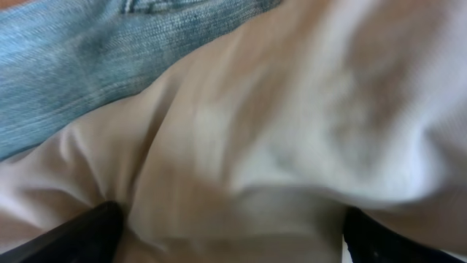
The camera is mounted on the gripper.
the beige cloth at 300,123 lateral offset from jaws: 24mm to the right
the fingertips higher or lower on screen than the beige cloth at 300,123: lower
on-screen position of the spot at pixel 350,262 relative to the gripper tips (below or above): below
